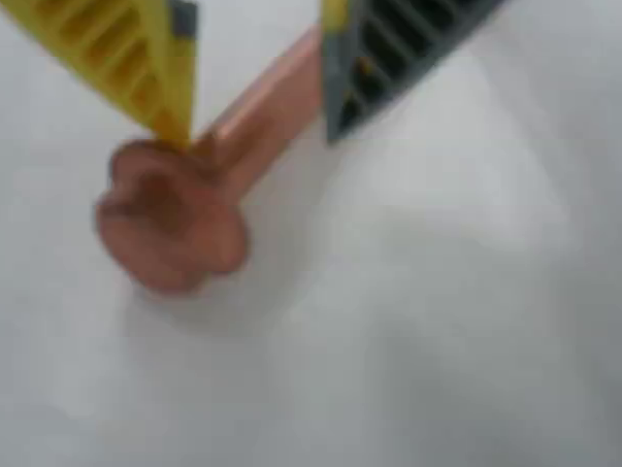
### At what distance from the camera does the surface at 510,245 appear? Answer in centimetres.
Close to 14.1 cm.

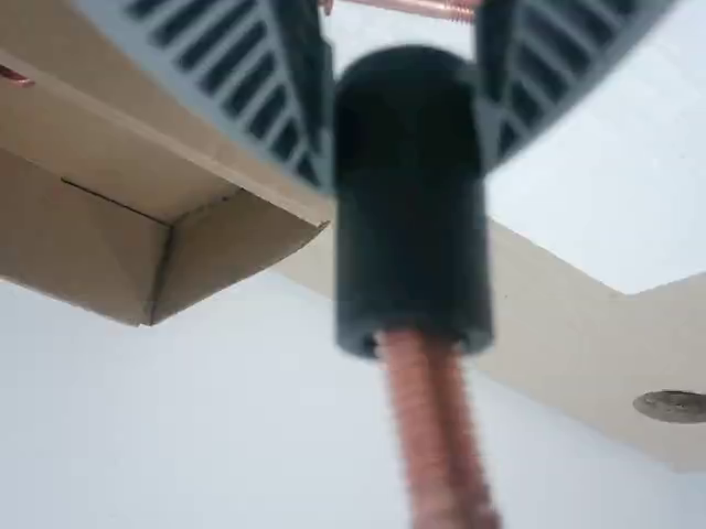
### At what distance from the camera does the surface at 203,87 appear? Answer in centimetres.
Close to 10.3 cm.

